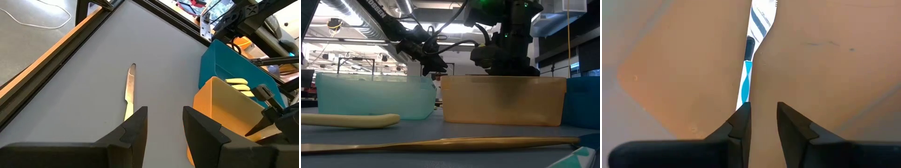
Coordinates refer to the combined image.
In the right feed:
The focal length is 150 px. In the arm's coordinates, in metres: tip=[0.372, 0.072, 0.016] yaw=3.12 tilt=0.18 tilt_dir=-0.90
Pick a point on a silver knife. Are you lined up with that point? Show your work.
Silver knife: pixel (752, 46)
Spot straight below the gripper: (766, 102)
Offset right in the picture ≈ -0.011 m
Offset up in the picture ≈ 0.044 m
Picture right, in the arm's axes = (cos(yaw), sin(yaw)) = (cos(3.12), sin(3.12)) = (-1.000, 0.022)
Picture up, in the arm's axes = (-sin(yaw), cos(yaw)) = (-0.022, -1.000)
Move = offset right × picture right + offset up × picture up = -0.011 × (-1.000, 0.022) + 0.044 × (-0.022, -1.000) = (0.010, -0.044) m
Goal = tip + move = (0.372, 0.072) + (0.010, -0.044) = (0.382, 0.028) m
Length of the move = √(0.010² + (-0.044)²) = 0.045 m
Lined up (within 0.02 m)? 0.045 ≥ 0.02, so no
